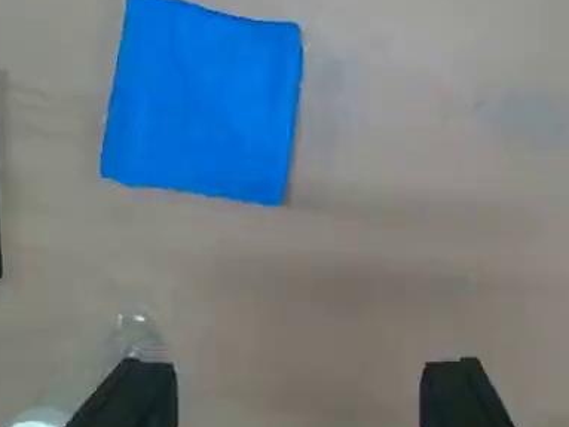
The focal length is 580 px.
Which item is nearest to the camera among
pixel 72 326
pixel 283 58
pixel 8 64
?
pixel 283 58

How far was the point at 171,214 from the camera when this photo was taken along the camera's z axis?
624mm

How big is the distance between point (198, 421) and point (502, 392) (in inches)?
13.67

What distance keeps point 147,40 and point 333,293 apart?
0.322 metres

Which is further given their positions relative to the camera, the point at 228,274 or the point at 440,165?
the point at 228,274

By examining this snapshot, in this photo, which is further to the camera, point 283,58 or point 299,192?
point 299,192

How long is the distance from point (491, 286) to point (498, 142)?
0.520 feet

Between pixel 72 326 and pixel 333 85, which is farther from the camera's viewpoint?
pixel 72 326

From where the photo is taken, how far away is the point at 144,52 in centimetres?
56.7

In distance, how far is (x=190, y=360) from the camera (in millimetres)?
656

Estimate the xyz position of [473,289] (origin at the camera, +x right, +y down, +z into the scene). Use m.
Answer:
(0.207, 0.083, 0.618)

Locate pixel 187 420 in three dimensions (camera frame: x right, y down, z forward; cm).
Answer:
(-10.8, 23.3, 67.1)

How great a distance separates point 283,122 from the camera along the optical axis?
0.570 m

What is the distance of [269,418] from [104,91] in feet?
1.311

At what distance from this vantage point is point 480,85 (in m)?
0.574

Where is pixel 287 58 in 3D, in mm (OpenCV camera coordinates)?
(3, -152, 560)

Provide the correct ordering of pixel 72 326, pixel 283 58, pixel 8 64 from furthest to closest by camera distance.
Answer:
pixel 72 326 > pixel 8 64 > pixel 283 58

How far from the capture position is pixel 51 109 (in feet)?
2.002

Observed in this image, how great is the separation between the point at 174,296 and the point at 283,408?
0.176m

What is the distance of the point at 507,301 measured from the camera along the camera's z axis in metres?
0.618

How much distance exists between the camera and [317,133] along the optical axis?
0.596 m

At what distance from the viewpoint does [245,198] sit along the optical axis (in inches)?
23.12

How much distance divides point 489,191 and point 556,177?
0.073 metres
